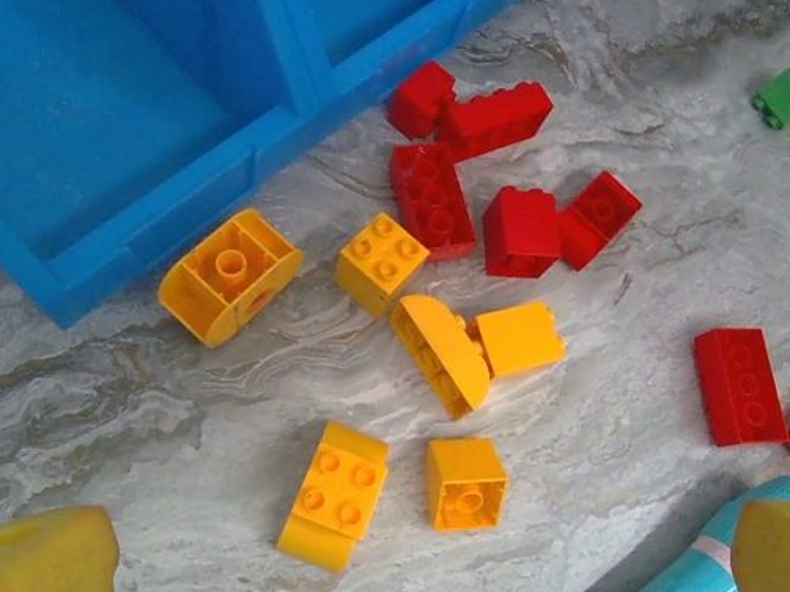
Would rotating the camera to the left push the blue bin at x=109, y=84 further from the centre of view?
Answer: no
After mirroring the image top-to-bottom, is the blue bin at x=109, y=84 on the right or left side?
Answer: left
